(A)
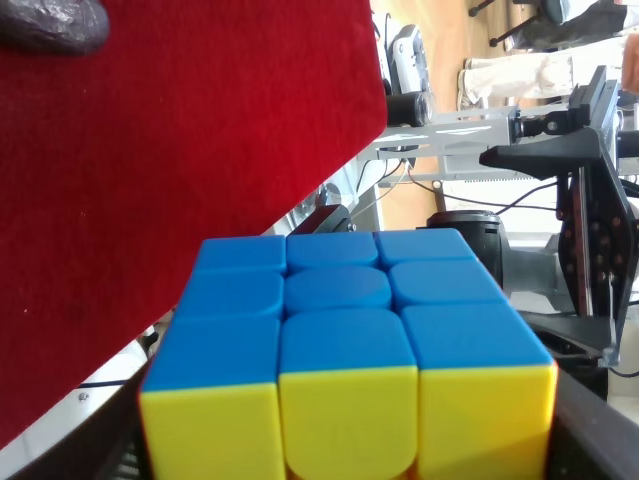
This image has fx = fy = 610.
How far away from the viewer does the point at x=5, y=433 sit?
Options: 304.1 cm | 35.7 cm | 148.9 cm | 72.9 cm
35.7 cm
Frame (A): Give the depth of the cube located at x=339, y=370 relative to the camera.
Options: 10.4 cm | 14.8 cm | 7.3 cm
7.3 cm
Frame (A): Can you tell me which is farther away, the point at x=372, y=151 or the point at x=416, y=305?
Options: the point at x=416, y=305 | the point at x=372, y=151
the point at x=372, y=151
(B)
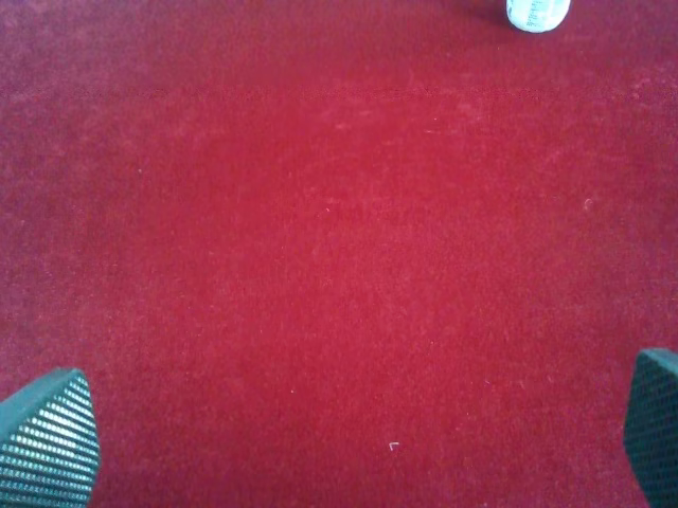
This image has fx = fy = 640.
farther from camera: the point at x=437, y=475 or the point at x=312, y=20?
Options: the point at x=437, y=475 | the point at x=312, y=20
the point at x=312, y=20
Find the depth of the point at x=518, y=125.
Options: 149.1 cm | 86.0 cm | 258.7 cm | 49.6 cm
49.6 cm
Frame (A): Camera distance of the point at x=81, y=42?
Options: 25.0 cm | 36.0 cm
36.0 cm
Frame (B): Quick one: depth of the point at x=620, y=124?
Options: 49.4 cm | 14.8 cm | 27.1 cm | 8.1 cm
49.4 cm
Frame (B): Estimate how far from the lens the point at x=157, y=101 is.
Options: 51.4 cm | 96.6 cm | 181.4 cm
51.4 cm
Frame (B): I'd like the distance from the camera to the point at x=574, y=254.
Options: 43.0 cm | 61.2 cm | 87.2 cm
43.0 cm
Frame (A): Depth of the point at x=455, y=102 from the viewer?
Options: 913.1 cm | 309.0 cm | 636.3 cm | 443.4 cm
443.4 cm
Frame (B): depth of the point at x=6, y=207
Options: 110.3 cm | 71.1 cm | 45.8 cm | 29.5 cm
45.8 cm
